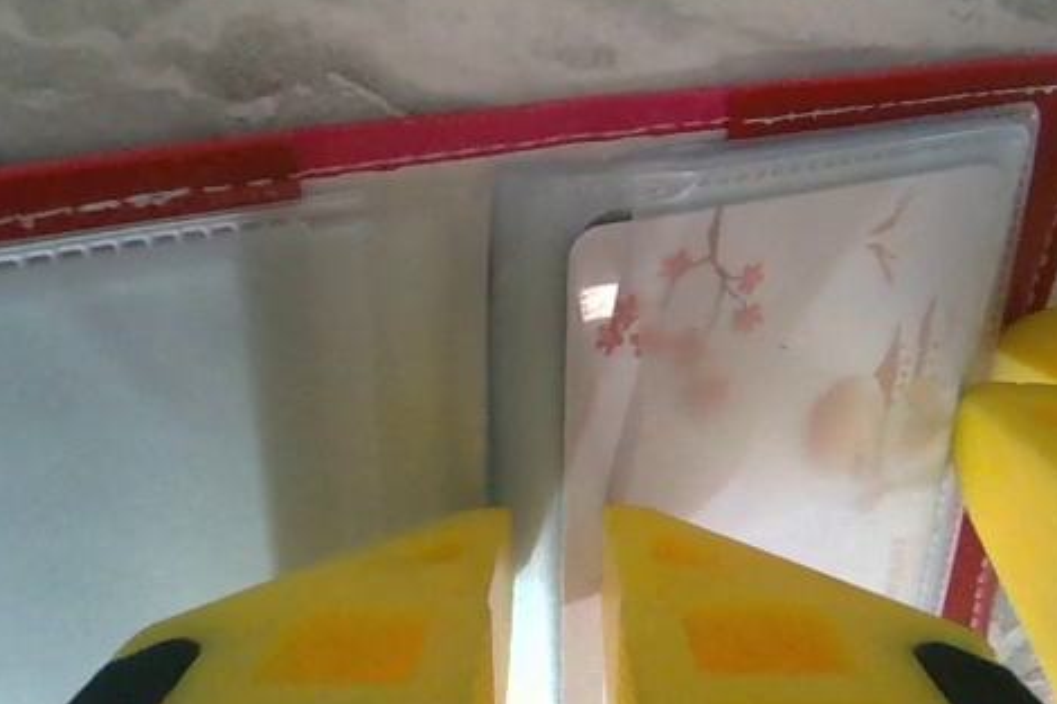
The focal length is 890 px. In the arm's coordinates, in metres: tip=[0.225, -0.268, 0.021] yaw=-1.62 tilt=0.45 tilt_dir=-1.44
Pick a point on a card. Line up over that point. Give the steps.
Card: pixel (801, 336)
Going straight down, the gripper lands at: (554, 556)
Gap right in the picture: about 0.028 m
Gap up in the picture: about 0.020 m
Picture right, in the arm's axes = (cos(yaw), sin(yaw)) = (cos(-1.62), sin(-1.62)) = (-0.049, -0.999)
Picture up, in the arm's axes = (-sin(yaw), cos(yaw)) = (0.999, -0.049)
Move = gap right * picture right + gap up * picture up = 0.028 * (-0.049, -0.999) + 0.020 * (0.999, -0.049) = (0.019, -0.029) m
New position = tip + move = (0.225, -0.268) + (0.019, -0.029) = (0.244, -0.297) m
Length of the move = sqrt(0.019^2 + (-0.029)^2) = 0.035 m
Lined up before moving (within 0.02 m)? 0.035 >= 0.02, so no
